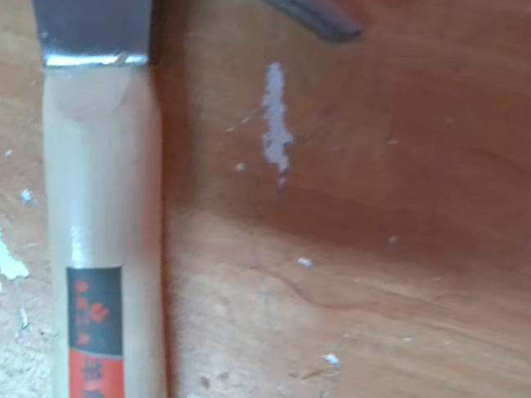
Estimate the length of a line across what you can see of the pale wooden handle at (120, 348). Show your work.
Real span ≈ 2.9 cm
Opposite edges: (56, 350), (164, 348)
Span in pixels = √((164 − 56)² + (350 − 348)²) = 108 px
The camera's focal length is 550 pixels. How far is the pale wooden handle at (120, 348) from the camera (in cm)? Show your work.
Distance = focal length × real span / span in pixels = 550 × 2.9 / 108 = 14.8 cm
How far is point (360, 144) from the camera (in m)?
0.155
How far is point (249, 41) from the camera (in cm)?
15.7
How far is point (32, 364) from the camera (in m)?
0.167
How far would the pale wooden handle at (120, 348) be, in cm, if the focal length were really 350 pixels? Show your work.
Distance = focal length × real span / span in pixels = 350 × 2.9 / 108 = 9.4 cm
